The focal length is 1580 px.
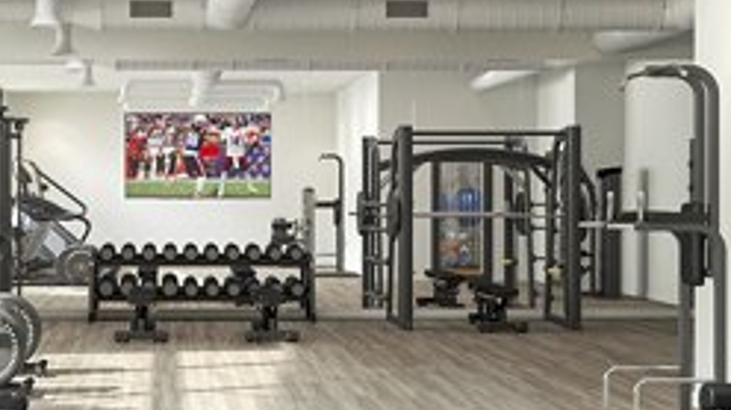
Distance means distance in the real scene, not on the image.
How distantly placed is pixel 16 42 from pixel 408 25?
354 centimetres

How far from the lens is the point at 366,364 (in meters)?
9.69

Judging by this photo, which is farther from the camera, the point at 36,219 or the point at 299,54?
the point at 36,219

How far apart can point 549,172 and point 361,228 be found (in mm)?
2122

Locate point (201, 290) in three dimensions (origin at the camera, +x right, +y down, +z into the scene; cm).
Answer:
(-118, 62, 1143)

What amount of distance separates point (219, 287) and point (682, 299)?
4.95 metres

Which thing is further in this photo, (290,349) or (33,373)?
(290,349)

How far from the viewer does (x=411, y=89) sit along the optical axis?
17.7 metres

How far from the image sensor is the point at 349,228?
69.5ft

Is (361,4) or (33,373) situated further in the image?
(361,4)

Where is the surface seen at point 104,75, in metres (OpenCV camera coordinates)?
(-3.25, -1.63, 19.61)

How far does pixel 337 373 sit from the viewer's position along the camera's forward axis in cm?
920

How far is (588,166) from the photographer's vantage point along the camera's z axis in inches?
626

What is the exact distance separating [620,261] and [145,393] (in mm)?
8392

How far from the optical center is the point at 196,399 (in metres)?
7.94

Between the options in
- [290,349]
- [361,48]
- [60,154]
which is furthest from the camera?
[60,154]

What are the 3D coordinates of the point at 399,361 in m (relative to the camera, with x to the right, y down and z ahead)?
(0.20, 0.97, 9.91)

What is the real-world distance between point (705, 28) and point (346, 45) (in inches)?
191

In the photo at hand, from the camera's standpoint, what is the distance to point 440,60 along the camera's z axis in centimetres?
1313

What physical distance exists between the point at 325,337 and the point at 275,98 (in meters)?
10.4

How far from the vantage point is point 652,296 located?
1520 centimetres

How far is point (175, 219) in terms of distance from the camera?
22682 millimetres

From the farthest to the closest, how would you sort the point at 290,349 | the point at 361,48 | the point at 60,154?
the point at 60,154, the point at 361,48, the point at 290,349
